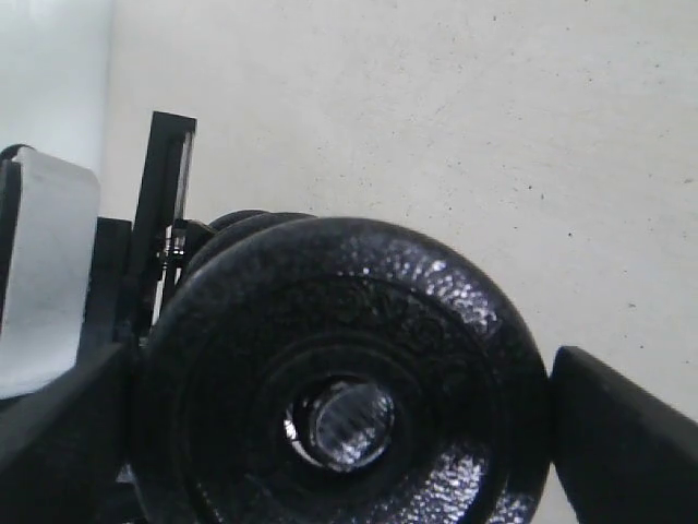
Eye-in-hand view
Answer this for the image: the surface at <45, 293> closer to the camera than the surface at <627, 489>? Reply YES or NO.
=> NO.
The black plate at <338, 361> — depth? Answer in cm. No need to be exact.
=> 9 cm.
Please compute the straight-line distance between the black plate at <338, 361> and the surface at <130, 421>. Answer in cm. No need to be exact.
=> 4 cm.
